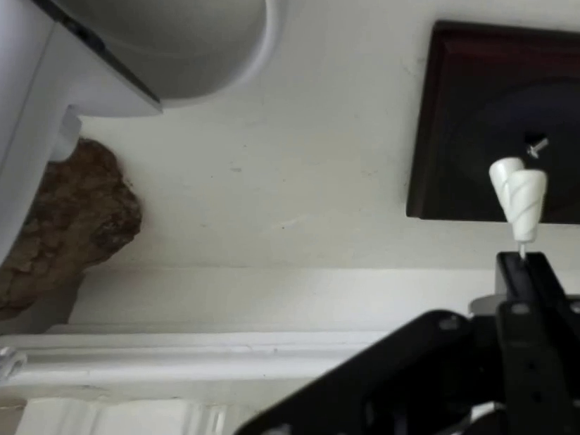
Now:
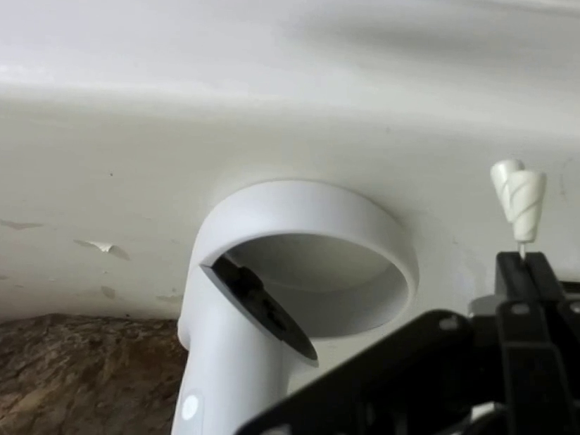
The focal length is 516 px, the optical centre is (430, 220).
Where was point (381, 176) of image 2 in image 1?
out of view
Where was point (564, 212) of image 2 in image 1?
out of view
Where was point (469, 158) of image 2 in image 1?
out of view
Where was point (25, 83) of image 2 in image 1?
out of view
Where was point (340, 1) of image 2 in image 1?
out of view
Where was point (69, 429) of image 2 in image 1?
out of view
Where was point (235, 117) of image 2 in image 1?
out of view
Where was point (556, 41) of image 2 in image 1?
out of view
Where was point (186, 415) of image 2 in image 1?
out of view
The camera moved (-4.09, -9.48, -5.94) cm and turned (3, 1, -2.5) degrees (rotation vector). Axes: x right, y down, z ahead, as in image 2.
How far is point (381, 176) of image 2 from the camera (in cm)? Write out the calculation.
Match in image 1: out of view, so can't triangulate
Estimated depth ≈ 20.2 cm
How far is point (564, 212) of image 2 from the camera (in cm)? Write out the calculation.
Match in image 1: out of view, so can't triangulate
Estimated depth ≈ 22.3 cm
